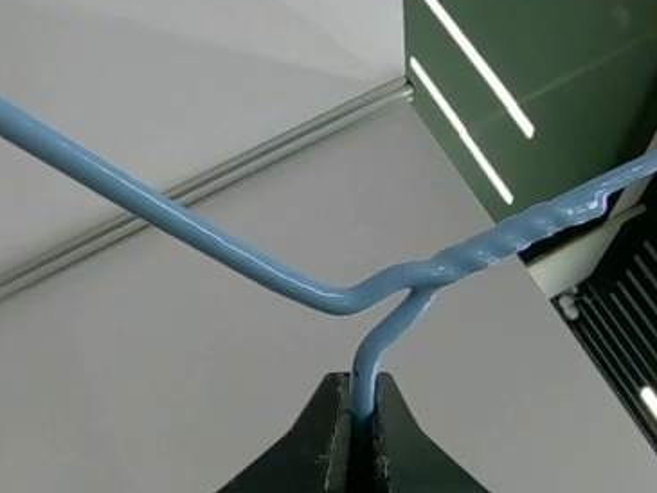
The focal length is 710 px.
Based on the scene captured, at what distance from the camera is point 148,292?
1085 millimetres

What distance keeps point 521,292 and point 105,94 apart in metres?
0.62

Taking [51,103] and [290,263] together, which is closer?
[51,103]

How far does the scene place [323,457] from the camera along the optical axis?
0.309 ft

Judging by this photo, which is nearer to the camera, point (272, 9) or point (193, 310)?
point (272, 9)

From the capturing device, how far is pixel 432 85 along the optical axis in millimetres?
1632

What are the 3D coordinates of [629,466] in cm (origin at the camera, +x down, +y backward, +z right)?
(28.7, -88.1, 39.1)

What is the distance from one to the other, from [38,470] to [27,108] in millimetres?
507

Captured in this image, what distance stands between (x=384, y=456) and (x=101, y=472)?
3.260 ft

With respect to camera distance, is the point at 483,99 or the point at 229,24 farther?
the point at 483,99

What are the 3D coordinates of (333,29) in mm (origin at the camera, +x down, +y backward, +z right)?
(-297, -989, 8)

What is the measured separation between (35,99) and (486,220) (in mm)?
636

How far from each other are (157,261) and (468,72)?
90.6 cm

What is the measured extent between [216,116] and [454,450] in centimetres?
57.3

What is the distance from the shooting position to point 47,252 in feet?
3.60

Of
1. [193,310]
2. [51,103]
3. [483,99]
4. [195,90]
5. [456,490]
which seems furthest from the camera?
[483,99]

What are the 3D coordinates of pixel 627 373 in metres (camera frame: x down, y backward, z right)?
(0.642, -3.463, 1.514)

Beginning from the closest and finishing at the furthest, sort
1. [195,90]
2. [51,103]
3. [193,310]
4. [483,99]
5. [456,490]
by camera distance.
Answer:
[456,490]
[51,103]
[195,90]
[193,310]
[483,99]

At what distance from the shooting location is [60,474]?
0.99 metres

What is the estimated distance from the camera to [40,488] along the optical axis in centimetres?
98.6

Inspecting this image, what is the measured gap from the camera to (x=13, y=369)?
3.488ft

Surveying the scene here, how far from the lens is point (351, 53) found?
41.20 inches

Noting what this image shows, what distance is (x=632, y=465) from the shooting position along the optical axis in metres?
0.88
